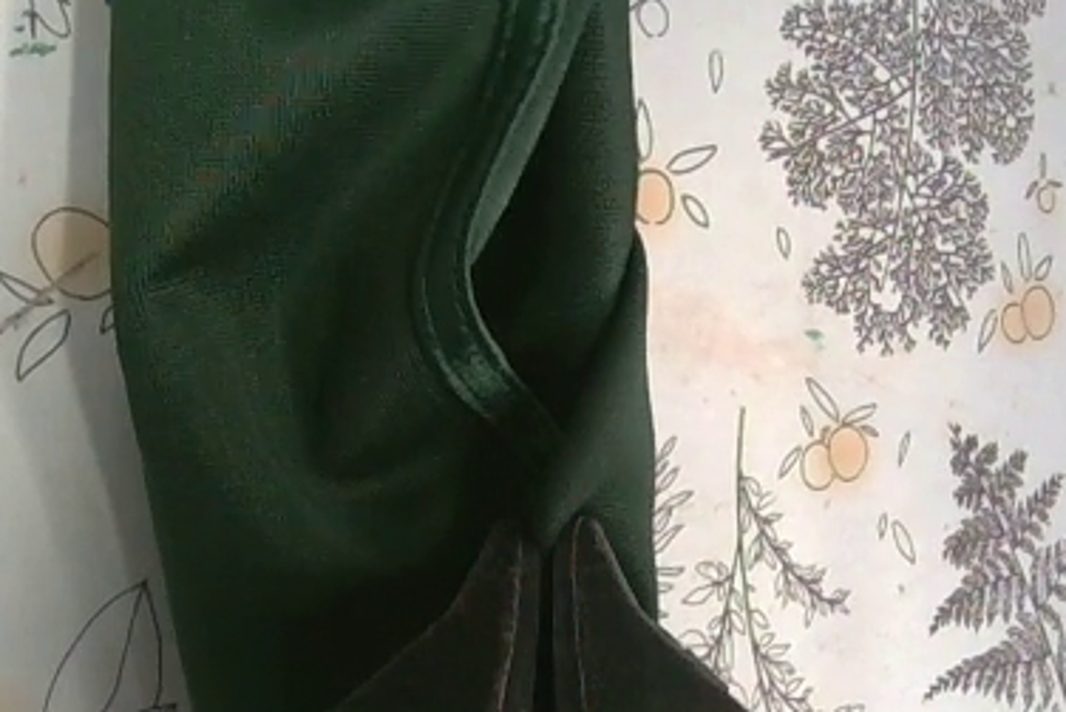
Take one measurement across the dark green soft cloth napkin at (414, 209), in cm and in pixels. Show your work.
Actual size ≈ 6.6 cm
Edges: (114, 225), (632, 198)
Apparent size = sqrt((632 - 114)^2 + (225 - 198)^2) = 519 px
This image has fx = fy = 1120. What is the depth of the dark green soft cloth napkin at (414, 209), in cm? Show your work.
Distance = focal length * actual size / apparent size = 1120 * 6.6 / 519 = 14.2 cm
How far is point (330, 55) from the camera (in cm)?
14.2
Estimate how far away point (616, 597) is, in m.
0.113
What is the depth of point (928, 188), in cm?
22.0
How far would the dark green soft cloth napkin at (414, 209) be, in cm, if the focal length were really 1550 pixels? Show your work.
Distance = focal length * actual size / apparent size = 1550 * 6.6 / 519 = 19.7 cm
